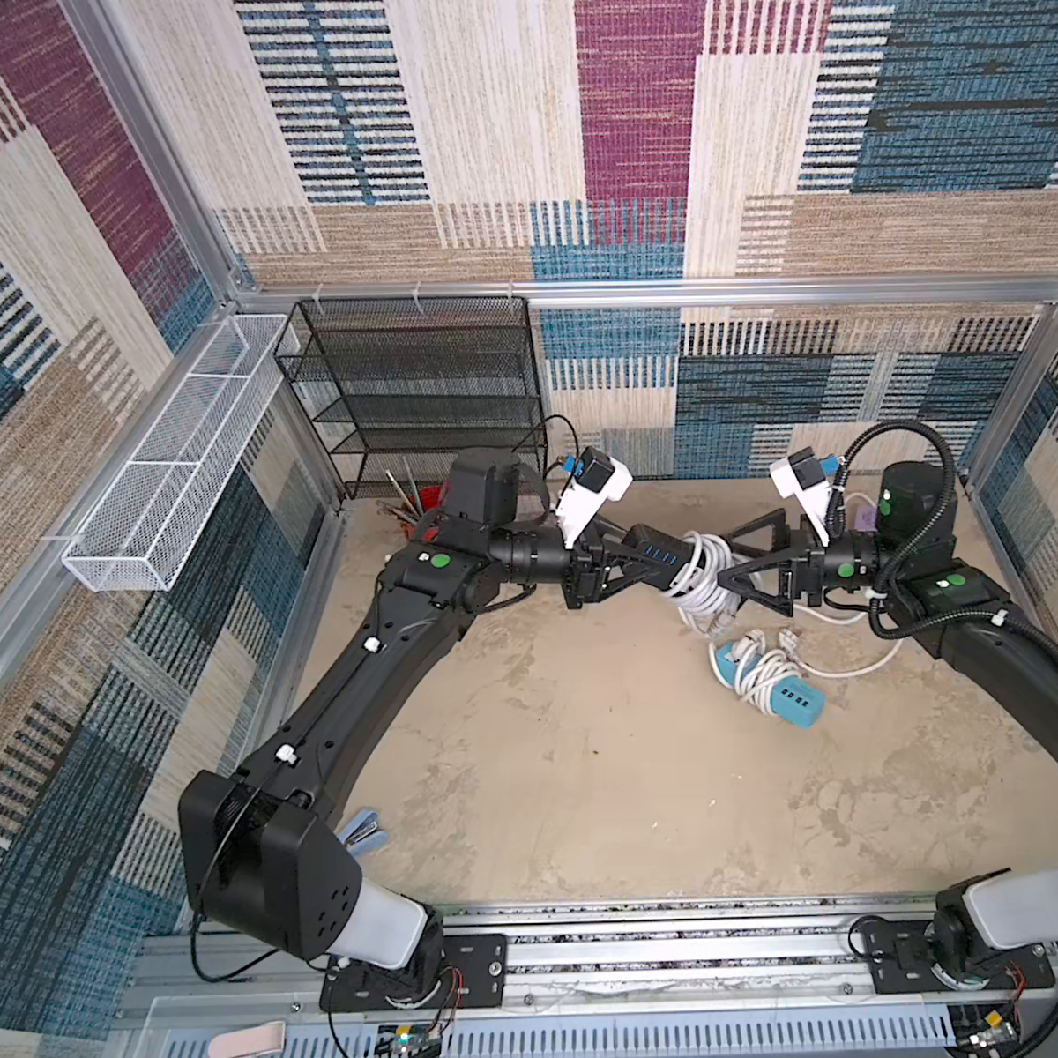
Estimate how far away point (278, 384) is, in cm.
89.2
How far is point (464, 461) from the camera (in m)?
0.59
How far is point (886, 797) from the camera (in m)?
0.87
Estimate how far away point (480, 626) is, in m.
1.04
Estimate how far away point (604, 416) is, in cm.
115.9
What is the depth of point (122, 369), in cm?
75.9
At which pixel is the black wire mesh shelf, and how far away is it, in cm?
(379, 380), 110.2 cm
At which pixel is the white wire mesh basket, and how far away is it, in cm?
(145, 528), 72.0 cm
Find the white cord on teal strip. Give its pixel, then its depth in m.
(748, 666), 0.915 m
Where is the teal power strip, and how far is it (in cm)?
(795, 702), 88.9 cm
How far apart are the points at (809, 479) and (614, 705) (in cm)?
46.7
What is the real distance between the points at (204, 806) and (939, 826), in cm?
81.8
